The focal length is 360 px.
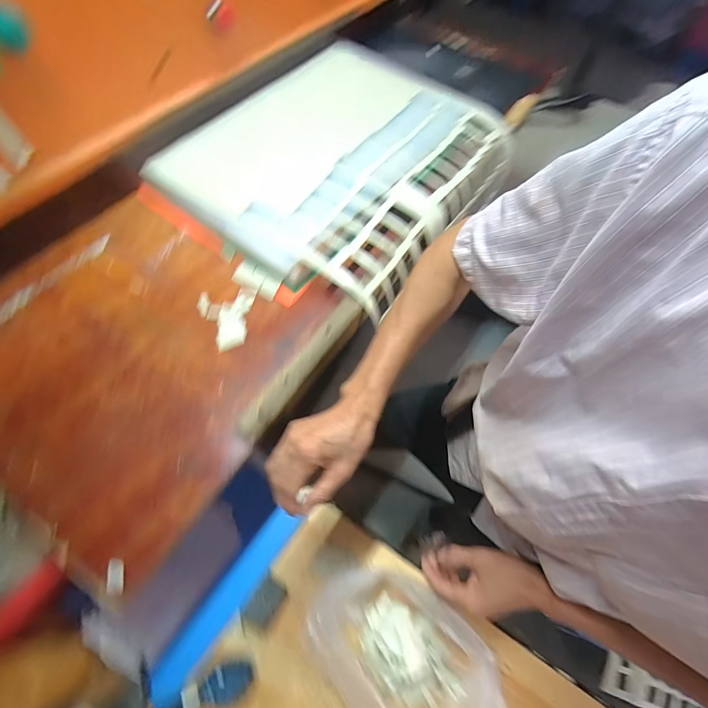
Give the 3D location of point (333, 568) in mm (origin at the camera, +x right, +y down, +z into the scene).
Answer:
(-33, 350, 588)

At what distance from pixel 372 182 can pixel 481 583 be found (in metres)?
0.64

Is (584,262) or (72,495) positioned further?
(72,495)

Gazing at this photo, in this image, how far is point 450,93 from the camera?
0.79 meters

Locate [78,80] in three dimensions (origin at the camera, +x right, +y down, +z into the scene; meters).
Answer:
(-0.514, -0.511, 0.663)

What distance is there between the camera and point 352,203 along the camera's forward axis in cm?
62.0

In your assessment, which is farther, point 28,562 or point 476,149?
point 476,149

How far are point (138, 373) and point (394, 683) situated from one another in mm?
565

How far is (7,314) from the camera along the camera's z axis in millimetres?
530

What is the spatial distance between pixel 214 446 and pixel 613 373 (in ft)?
1.39

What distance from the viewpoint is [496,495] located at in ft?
1.25

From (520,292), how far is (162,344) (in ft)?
1.55

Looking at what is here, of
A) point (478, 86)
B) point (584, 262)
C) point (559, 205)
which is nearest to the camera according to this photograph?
point (584, 262)

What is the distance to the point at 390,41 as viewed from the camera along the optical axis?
1055mm

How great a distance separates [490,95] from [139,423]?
3.628 ft

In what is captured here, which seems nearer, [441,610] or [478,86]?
[441,610]

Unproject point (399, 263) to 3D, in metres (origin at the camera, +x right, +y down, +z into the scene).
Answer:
(0.076, -0.152, 0.601)

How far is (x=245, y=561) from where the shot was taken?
0.59 metres

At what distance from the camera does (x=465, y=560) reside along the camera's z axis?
0.47 m

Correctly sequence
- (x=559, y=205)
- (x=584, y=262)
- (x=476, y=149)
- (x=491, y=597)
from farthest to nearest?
(x=476, y=149) → (x=491, y=597) → (x=559, y=205) → (x=584, y=262)

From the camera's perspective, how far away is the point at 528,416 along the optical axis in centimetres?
36.3

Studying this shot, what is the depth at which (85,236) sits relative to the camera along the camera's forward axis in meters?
0.64

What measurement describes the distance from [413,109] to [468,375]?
21.72 inches
